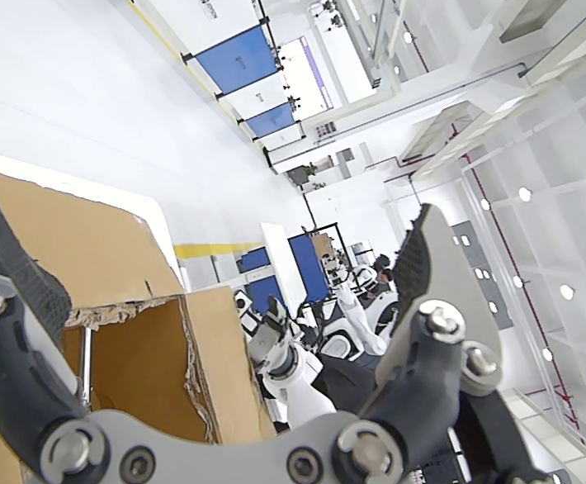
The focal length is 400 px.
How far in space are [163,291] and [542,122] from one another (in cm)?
687.7

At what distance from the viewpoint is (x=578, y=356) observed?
24.667 feet

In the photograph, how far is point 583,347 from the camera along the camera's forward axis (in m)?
7.303

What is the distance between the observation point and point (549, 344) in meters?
8.312

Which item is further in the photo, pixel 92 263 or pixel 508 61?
pixel 508 61

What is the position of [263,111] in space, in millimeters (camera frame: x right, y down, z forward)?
(-471, -2204, 6533)

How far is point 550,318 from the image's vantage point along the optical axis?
26.606 feet

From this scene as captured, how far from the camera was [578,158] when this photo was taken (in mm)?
5620

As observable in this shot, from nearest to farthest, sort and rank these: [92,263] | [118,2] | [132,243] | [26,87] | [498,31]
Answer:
[92,263] → [132,243] → [26,87] → [118,2] → [498,31]

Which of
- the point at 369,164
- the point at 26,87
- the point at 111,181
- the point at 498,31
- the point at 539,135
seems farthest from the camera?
the point at 369,164

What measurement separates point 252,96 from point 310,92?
1.792 m

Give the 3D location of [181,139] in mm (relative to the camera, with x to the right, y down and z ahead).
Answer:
(-996, -920, 3403)

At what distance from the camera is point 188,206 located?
3054 mm

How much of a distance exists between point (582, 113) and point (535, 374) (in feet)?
17.952

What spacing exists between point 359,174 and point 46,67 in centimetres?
672.9

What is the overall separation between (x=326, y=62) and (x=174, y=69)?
13.568ft

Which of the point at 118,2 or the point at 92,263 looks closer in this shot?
the point at 92,263

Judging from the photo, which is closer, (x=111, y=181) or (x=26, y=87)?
(x=26, y=87)

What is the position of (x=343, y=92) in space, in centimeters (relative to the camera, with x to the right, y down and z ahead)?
(95.9, -277.3, 732.8)

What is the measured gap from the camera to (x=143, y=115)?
105.85 inches

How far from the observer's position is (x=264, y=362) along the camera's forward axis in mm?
647

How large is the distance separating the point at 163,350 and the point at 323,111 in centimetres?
695.1

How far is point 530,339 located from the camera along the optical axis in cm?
850.7
